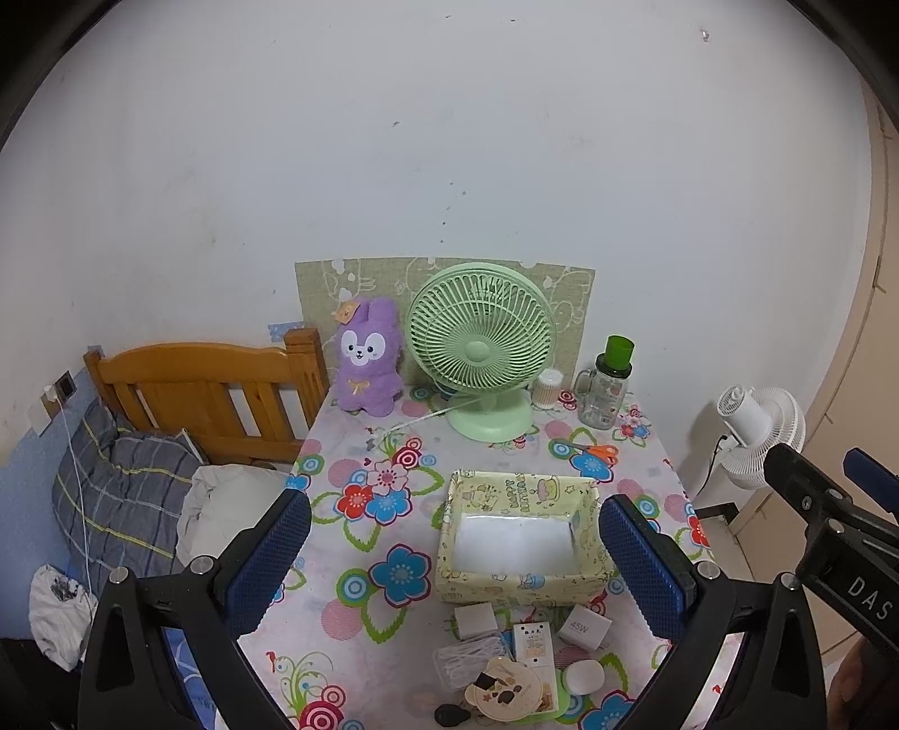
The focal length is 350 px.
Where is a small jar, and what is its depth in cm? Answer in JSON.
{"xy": [547, 388], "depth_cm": 67.8}
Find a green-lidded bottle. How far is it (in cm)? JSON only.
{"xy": [607, 382], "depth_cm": 59.8}
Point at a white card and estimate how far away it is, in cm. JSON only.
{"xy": [533, 643], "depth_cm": 31.4}
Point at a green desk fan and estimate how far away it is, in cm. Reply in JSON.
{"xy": [480, 348], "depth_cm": 46.7}
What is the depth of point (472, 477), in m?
0.444
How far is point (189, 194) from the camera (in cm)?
47.7
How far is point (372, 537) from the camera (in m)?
0.461
